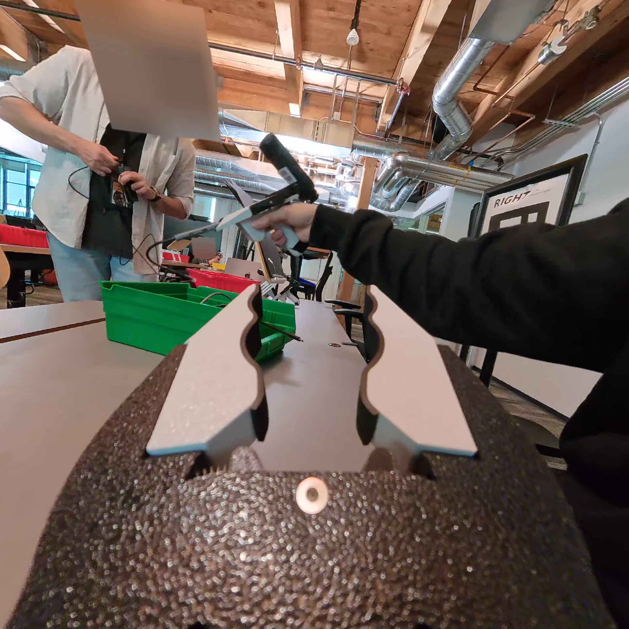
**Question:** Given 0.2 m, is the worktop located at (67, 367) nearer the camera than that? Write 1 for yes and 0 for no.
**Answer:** 0

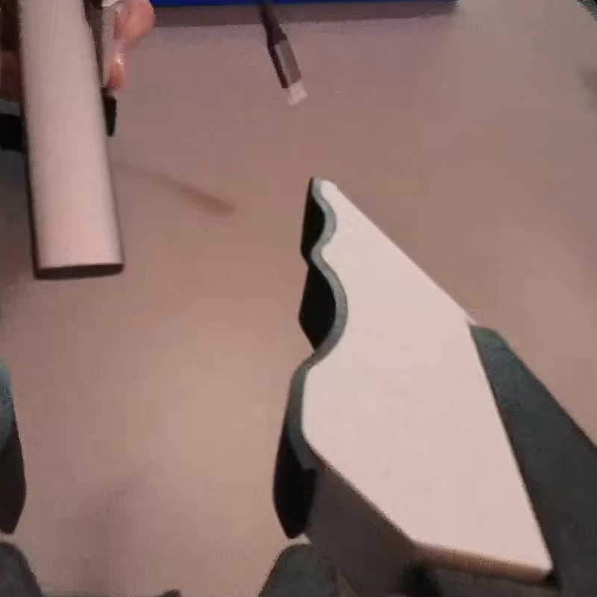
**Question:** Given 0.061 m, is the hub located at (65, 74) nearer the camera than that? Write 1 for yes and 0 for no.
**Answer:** 0

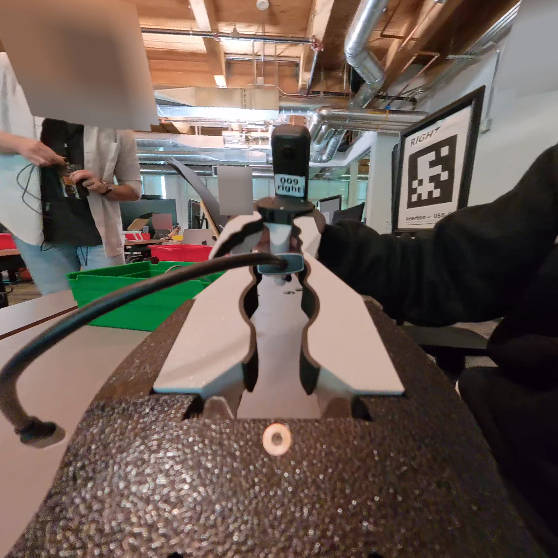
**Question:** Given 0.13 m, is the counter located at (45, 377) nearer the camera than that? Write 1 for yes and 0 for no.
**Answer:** 0

